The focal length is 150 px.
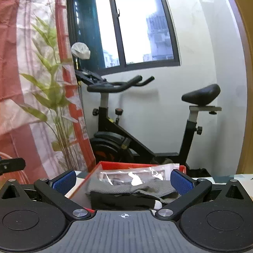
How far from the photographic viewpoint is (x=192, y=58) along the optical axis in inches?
36.34

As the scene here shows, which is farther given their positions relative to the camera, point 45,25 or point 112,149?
point 112,149

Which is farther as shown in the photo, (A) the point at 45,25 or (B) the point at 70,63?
(B) the point at 70,63

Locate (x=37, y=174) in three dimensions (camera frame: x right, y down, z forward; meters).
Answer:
(-0.401, 0.209, 0.537)

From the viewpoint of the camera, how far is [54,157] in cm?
64.8

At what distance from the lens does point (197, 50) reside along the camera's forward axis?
2.903 ft

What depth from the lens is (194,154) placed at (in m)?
1.140

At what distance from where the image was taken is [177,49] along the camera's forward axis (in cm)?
102.5

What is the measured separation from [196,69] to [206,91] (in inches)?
15.22

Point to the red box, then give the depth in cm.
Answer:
[122,165], 49.4 cm

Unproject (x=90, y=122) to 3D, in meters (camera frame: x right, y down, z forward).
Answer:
(-0.335, -0.037, 1.329)

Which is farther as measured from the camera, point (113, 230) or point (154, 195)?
point (154, 195)

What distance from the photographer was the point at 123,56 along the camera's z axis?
1218 millimetres

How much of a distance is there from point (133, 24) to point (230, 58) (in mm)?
912

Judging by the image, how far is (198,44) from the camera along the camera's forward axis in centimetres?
86.4

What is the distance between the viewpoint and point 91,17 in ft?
3.979

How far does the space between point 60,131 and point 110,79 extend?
68.8 cm

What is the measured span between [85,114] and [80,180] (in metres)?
0.802
